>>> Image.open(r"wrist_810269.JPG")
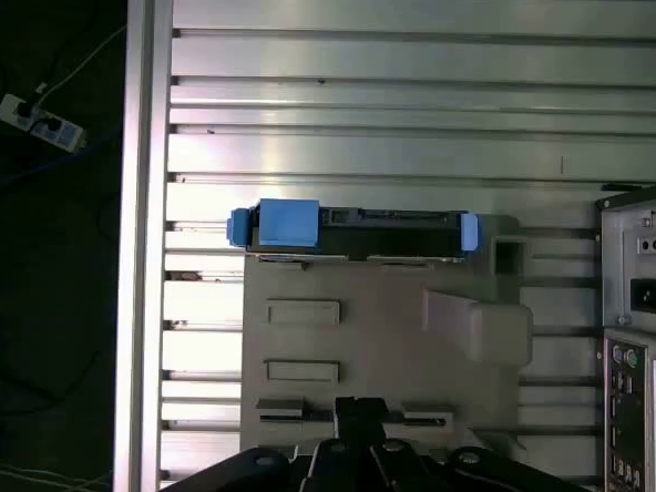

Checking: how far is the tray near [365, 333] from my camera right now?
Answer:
Depth: 34.0 centimetres.
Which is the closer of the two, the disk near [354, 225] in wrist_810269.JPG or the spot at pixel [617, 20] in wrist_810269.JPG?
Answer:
Going with the disk near [354, 225] in wrist_810269.JPG.
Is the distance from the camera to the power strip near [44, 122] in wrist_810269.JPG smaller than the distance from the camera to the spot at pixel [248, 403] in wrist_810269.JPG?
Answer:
no
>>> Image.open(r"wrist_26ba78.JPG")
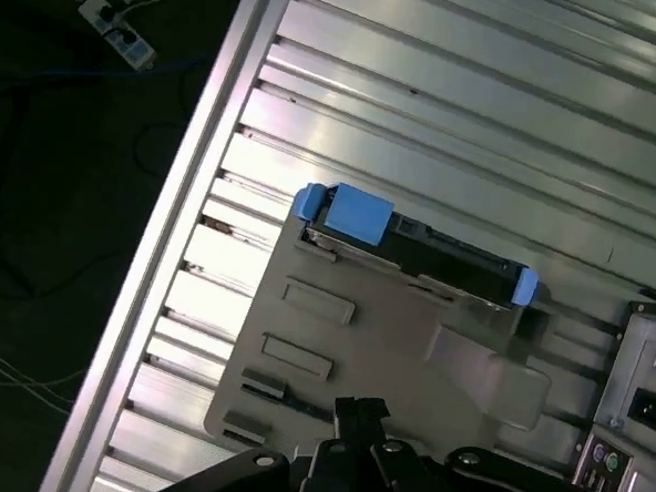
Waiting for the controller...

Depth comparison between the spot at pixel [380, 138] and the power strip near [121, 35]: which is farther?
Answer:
It's the power strip near [121, 35].
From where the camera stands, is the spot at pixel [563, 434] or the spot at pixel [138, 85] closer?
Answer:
Pretty sure it's the spot at pixel [563, 434].
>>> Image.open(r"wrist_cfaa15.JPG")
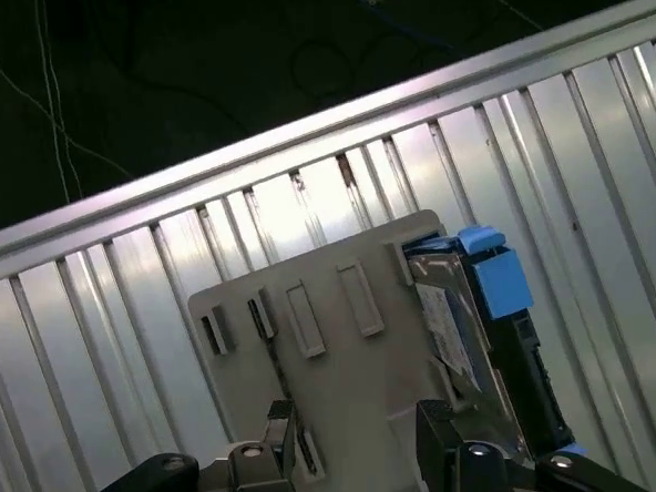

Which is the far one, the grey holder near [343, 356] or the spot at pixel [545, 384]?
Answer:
Farther: the grey holder near [343, 356]
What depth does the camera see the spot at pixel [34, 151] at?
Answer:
Maybe 118.2 centimetres.
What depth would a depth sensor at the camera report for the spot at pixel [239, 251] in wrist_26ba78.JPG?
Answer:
Depth: 35.2 centimetres.
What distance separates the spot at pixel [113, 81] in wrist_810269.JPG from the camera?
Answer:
About 118.4 centimetres from the camera.
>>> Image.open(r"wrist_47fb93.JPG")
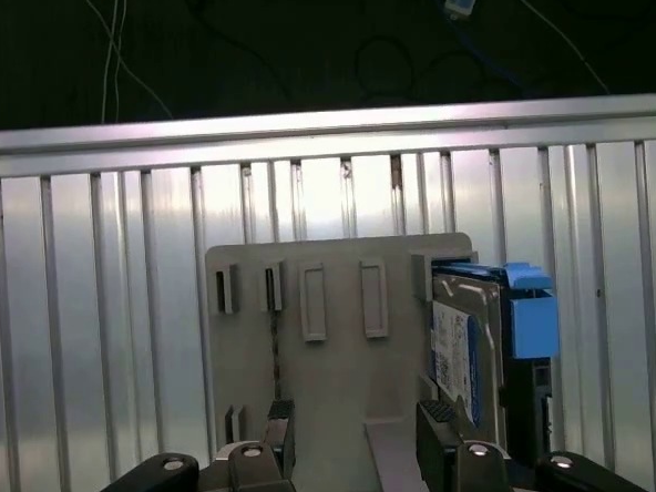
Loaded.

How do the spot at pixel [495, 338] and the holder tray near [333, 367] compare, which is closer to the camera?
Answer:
Closer: the spot at pixel [495, 338]
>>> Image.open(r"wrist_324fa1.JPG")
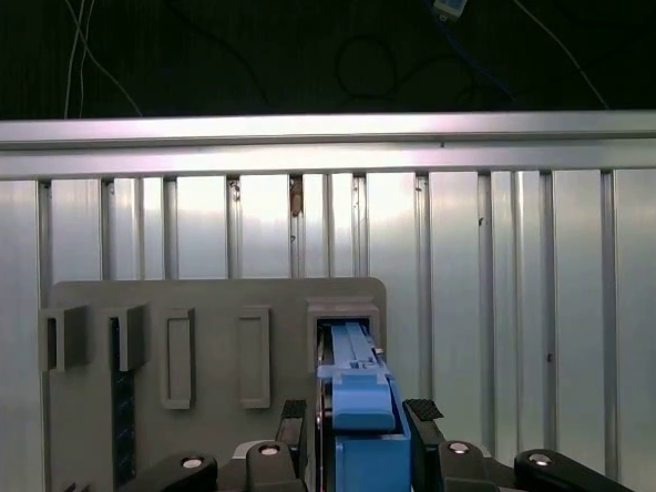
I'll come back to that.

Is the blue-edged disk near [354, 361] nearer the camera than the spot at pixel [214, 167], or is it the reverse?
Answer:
The blue-edged disk near [354, 361] is nearer.
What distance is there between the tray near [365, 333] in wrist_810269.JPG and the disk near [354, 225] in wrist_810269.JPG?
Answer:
Around 16.2 centimetres.
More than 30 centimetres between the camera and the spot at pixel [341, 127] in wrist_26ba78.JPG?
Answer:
yes
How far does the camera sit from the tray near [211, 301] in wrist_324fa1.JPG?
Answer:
Depth: 26.7 centimetres.
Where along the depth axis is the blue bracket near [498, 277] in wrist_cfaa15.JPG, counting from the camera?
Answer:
Looks like 19.2 centimetres.
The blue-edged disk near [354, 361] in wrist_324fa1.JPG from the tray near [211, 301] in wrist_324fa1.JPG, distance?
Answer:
approx 14.1 centimetres
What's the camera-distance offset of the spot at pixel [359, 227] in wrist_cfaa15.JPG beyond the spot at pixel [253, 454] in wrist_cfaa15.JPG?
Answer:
The gap is 23.9 centimetres.
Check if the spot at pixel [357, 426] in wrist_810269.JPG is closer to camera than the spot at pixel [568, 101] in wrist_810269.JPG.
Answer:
yes
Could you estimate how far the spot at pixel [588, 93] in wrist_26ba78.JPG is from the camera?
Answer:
Estimated at 35.8 centimetres.
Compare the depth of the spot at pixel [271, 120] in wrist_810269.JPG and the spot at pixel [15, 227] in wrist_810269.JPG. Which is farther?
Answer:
It would be the spot at pixel [15, 227] in wrist_810269.JPG.
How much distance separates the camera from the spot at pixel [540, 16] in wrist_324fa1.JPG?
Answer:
It's 110.1 centimetres away.
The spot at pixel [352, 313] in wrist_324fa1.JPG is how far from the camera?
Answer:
Depth: 23.5 centimetres.
